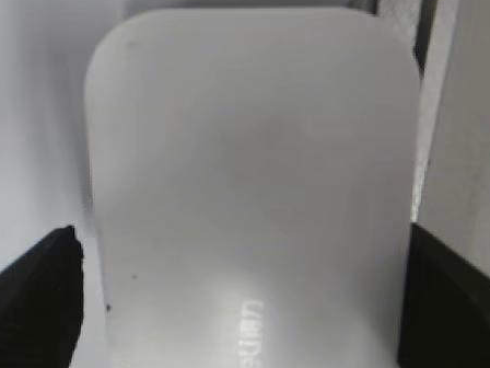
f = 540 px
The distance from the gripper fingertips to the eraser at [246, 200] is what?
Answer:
Around 1 inch, I'd say.
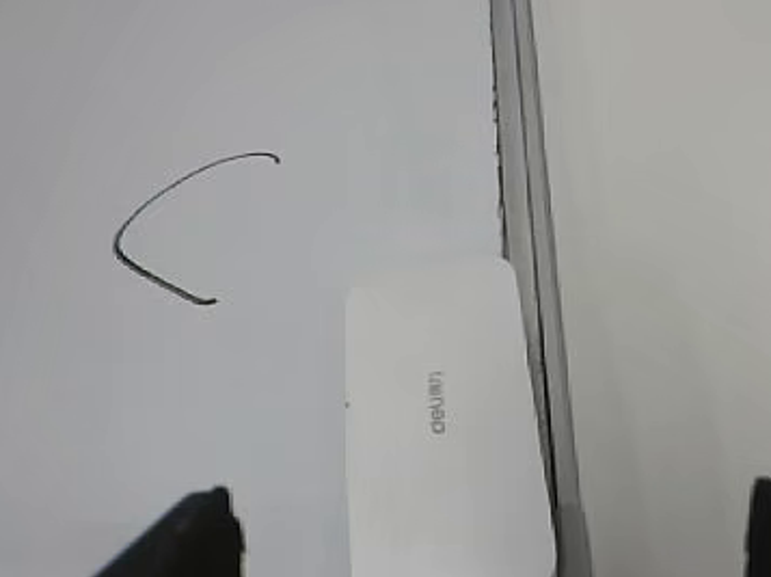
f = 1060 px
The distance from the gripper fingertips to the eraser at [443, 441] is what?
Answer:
Around 9 inches, I'd say.
